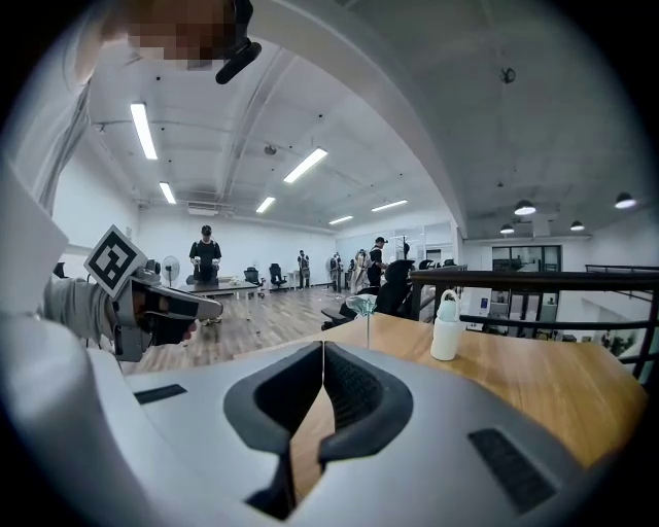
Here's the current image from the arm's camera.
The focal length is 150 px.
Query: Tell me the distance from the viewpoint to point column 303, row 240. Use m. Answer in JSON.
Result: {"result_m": 6.39}
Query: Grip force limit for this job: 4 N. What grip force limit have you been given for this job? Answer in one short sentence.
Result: The grip force limit is 4 N.
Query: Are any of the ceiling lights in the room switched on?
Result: Yes, several ceiling lights are on.
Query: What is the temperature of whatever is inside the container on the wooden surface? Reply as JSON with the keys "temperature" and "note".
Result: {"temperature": null, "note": "I can't tell the temperature from a photo."}
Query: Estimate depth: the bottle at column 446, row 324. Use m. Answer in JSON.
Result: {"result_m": 0.38}
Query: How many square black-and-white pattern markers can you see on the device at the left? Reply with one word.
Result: One
